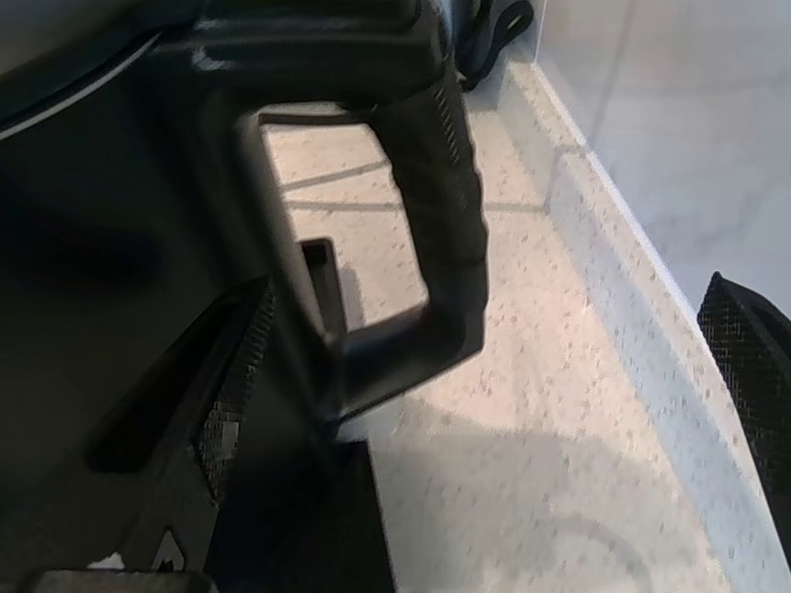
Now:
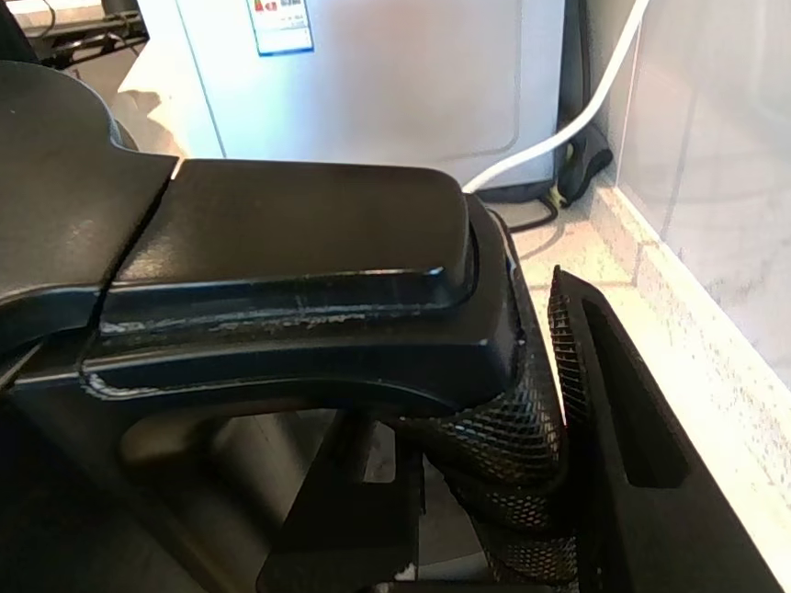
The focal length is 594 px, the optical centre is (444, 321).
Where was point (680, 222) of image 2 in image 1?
[616, 124]
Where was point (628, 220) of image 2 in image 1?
[546, 112]
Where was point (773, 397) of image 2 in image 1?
[729, 419]
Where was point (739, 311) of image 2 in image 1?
[691, 271]
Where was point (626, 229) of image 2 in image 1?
[541, 125]
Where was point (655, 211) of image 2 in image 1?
[585, 104]
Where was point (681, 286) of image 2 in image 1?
[609, 221]
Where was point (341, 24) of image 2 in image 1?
out of view
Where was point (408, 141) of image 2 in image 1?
out of view
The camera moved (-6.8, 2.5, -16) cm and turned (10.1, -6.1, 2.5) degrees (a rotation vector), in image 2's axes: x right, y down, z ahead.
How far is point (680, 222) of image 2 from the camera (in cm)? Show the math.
Same point in image 1: (616, 124)
Lens distortion: small
Without the rotation = (616, 124) rotated by (-10.1, 6.1, -2.5) degrees = (671, 222)
Disparity in x = 671 - 680 = -9 px, too small to triangulate
Estimated depth ≈ 45.6 cm
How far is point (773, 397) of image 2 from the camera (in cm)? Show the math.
Same point in image 1: (729, 419)
Lens distortion: small
Without the rotation = (729, 419) rotated by (-10.1, 6.1, -2.5) degrees = (834, 525)
Disparity in y = 525 - 397 = 128 px
Pixels from centre = 525 - 321 = 204 px
Depth = (focal length · move down - pixels from centre · move ahead) / disparity = (594 · 2.5 - 204 · (-16)) / 128 = (1485 - (-3264)) / 128 = 4749 / 128 = 37.1 cm
